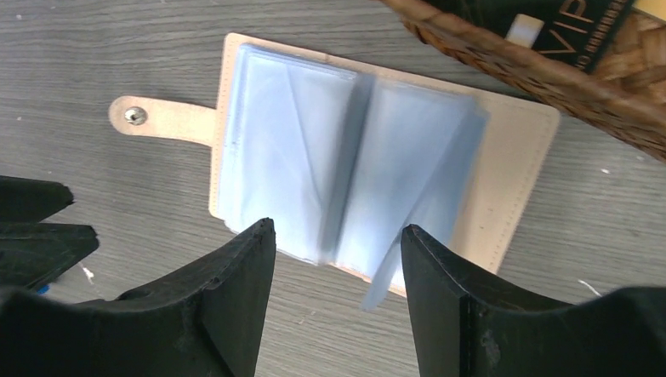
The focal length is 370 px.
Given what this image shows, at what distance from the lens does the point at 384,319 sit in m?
0.197

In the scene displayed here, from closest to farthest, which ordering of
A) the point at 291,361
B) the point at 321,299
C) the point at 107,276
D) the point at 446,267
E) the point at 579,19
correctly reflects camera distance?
the point at 446,267, the point at 579,19, the point at 321,299, the point at 291,361, the point at 107,276

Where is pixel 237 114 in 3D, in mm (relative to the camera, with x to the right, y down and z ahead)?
(-49, -38, 190)

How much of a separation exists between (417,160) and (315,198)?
54mm

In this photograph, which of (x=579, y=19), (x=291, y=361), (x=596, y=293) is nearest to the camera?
(x=579, y=19)

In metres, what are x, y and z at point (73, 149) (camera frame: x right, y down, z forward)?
(-0.185, -0.028, 0.266)

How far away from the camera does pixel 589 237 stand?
0.486ft

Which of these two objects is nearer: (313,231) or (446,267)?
(446,267)

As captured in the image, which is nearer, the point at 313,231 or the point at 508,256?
the point at 508,256

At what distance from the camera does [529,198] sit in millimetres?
154

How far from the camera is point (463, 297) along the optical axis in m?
0.076

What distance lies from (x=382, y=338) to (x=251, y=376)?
0.103m

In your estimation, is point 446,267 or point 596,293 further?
point 596,293

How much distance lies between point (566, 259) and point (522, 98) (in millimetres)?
72

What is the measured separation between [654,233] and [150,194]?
0.269 meters

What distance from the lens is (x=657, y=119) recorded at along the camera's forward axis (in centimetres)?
7.0

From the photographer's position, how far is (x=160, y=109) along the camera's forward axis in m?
0.207

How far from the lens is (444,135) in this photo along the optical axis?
158 mm

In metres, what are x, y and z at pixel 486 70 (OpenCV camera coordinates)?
(0.059, -0.046, 0.139)

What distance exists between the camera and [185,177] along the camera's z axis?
0.229 meters

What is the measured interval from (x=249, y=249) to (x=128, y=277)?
8.36 inches

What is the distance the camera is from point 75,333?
0.045 m

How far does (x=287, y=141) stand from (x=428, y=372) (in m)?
0.117
